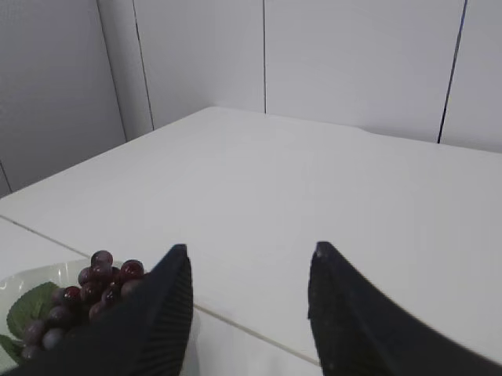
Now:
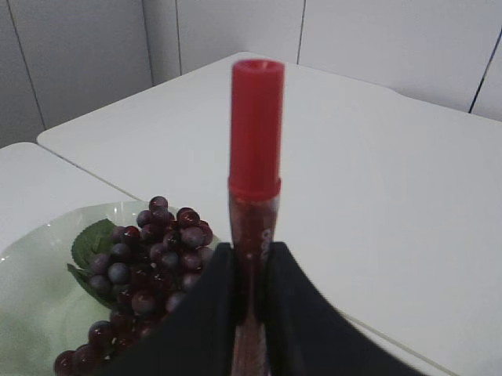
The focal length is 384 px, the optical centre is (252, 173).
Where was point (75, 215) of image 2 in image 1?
[15, 281]
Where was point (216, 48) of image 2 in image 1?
[186, 105]
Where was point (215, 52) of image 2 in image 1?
[185, 110]
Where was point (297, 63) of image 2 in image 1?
[265, 112]
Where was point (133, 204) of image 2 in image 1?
[80, 263]
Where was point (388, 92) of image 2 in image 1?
[355, 131]
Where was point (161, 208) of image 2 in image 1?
[103, 263]
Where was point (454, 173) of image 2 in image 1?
[426, 202]
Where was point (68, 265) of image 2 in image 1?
[1, 337]
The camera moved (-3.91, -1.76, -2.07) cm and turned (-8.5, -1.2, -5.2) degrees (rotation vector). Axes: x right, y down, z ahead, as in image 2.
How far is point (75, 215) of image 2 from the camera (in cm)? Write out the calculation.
In image 1: (15, 281)
Lens distortion: small
With the camera's turn undone = (15, 281) rotated by (8.5, 1.2, 5.2) degrees = (26, 200)
Shift in x = 26 - 75 = -49 px
Pixels from centre = 26 - 252 = -226 px
Depth = (focal length × move right - pixels from centre × move ahead) / shift = (384 × (-3.91) - (-226) × (-2.07)) / (-49) = (-1501.44 - 467.82) / (-49) = -1969.26 / (-49) = 40.2 cm
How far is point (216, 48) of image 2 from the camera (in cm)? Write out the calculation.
In image 1: (186, 105)
Lens distortion: small
With the camera's turn undone = (186, 105) rotated by (8.5, 1.2, 5.2) degrees = (201, 39)
Shift in x = 201 - 216 = -15 px
Pixels from centre = 201 - 252 = -51 px
Depth = (focal length × move right - pixels from centre × move ahead) / shift = (384 × (-3.91) - (-51) × (-2.07)) / (-15) = (-1501.44 - 105.57) / (-15) = -1607.01 / (-15) = 107.1 cm
